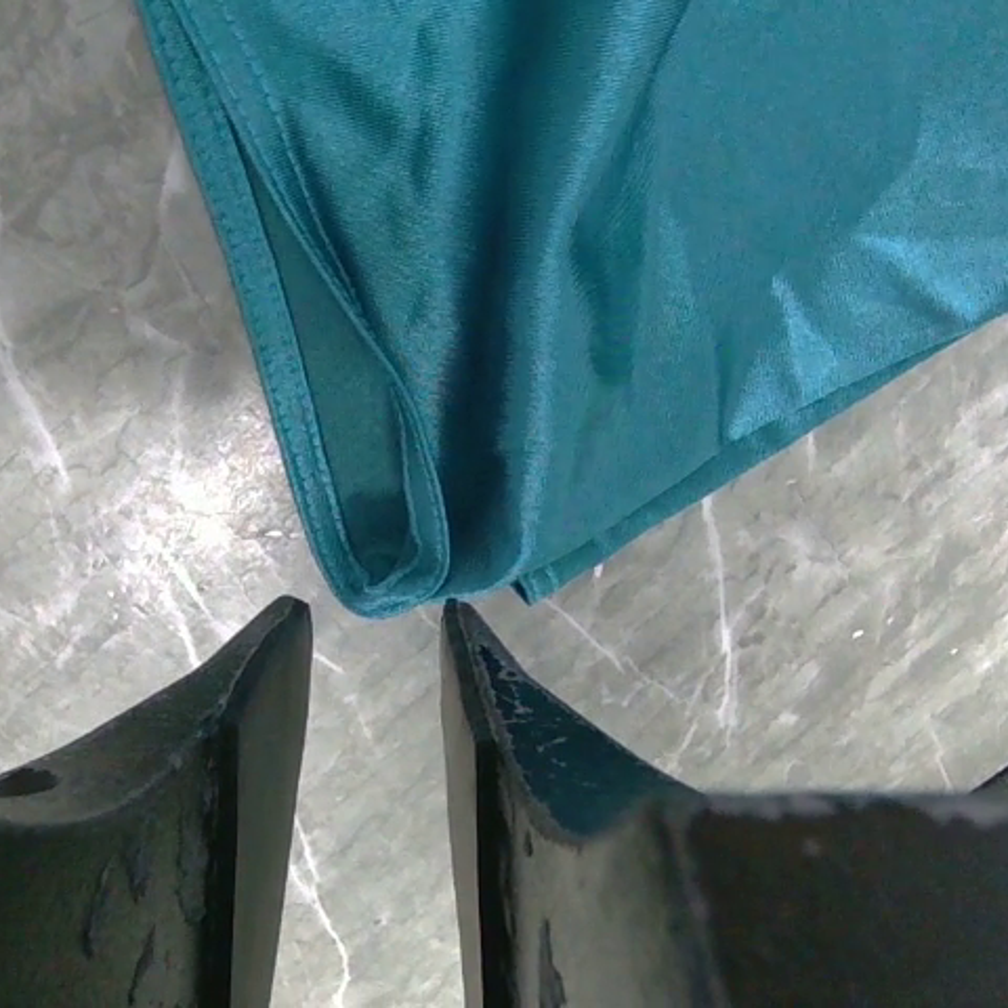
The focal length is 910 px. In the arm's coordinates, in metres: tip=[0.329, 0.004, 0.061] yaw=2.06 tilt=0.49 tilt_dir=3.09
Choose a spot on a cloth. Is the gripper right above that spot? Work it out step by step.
Cloth: pixel (612, 225)
Spot straight below the gripper: (318, 487)
Error right in the image ≈ 0.062 m
Error up in the image ≈ 0.052 m
Image right, in the arm's axes = (cos(yaw), sin(yaw)) = (cos(2.06), sin(2.06)) = (-0.470, 0.883)
Image up, in the arm's axes = (-sin(yaw), cos(yaw)) = (-0.883, -0.470)
Move = error right × image right + error up × image up = 0.062 × (-0.470, 0.883) + 0.052 × (-0.883, -0.470) = (-0.075, 0.030) m
Goal = tip + move = (0.329, 0.004) + (-0.075, 0.030) = (0.254, 0.034) m
Distance to move = √((-0.075)² + 0.030²) = 0.081 m
Lined up (within 0.02 m)? 0.081 ≥ 0.02, so no
